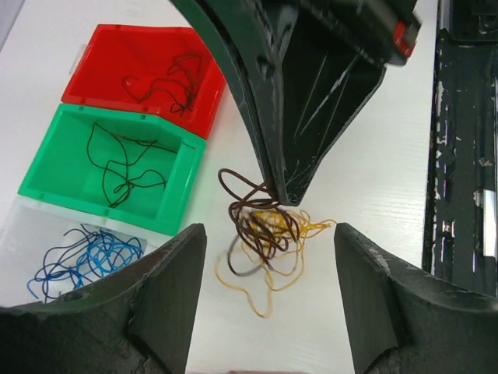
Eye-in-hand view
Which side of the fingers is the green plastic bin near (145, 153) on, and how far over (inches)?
left: 6.6 in
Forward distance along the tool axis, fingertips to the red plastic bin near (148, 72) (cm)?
about 36.7 cm
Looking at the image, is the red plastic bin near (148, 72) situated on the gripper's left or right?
left
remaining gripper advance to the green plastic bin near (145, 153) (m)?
about 0.241 m
